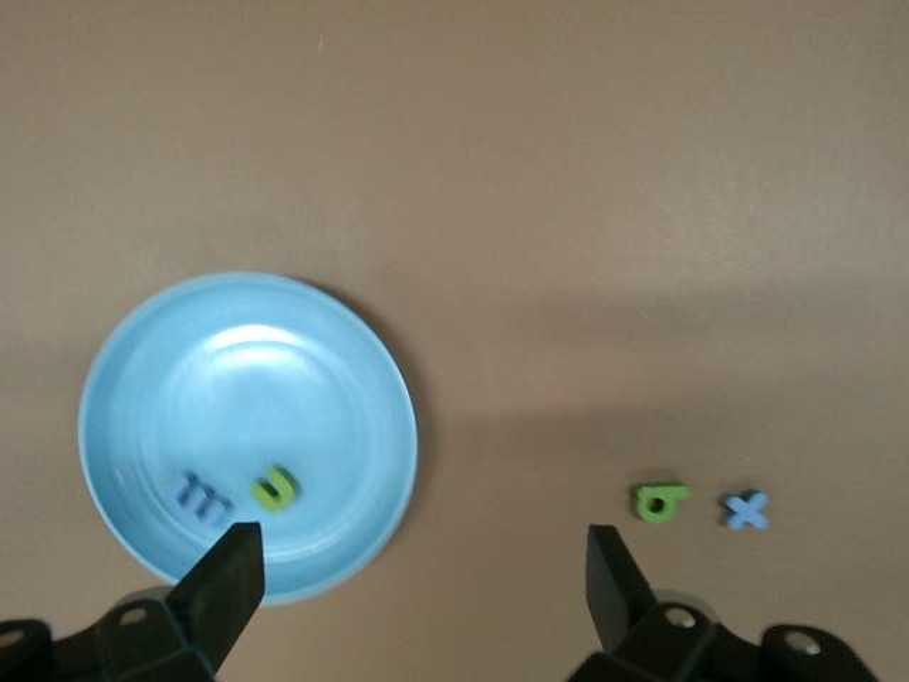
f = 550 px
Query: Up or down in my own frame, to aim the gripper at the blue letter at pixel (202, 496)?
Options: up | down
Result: down
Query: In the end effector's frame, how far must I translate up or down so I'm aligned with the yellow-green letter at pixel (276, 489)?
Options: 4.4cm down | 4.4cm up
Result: 4.4cm down
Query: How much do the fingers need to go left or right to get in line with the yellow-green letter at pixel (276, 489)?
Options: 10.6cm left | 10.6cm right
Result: 10.6cm left
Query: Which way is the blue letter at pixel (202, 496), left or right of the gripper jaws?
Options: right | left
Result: left
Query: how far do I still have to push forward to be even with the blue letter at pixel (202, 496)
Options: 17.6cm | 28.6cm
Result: 17.6cm
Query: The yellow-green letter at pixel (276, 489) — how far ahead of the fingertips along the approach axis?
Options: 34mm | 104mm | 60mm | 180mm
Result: 180mm
